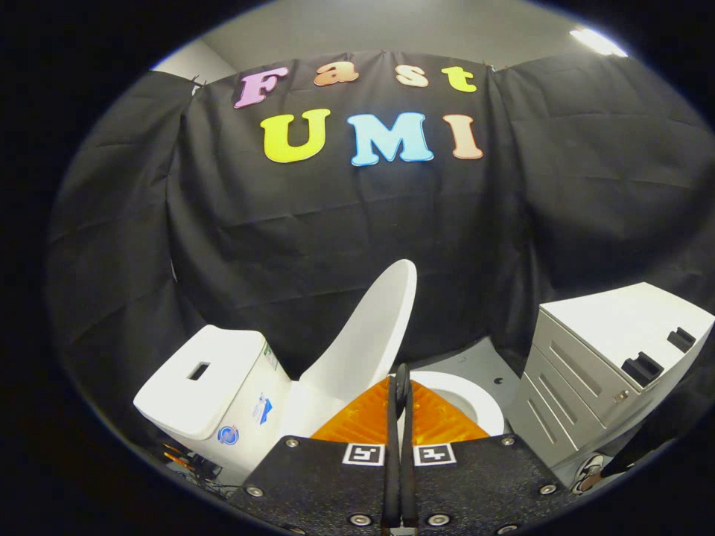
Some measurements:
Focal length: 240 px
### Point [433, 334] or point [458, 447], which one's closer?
point [458, 447]

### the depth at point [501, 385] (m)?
around 0.907 meters

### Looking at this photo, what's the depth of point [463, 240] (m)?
around 1.062 meters

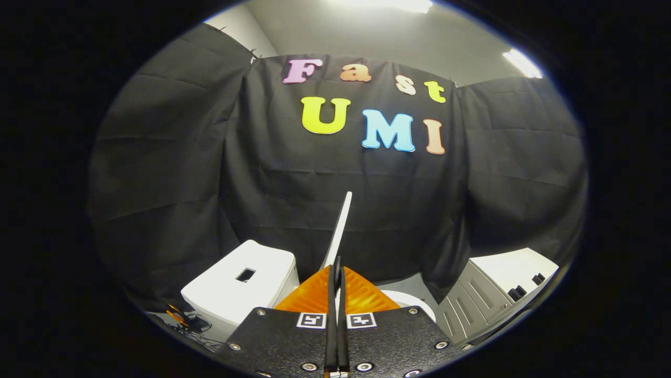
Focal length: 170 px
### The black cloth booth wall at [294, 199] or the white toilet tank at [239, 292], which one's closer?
the white toilet tank

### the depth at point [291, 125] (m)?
around 0.967 meters

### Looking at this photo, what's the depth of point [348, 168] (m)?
around 1.024 meters

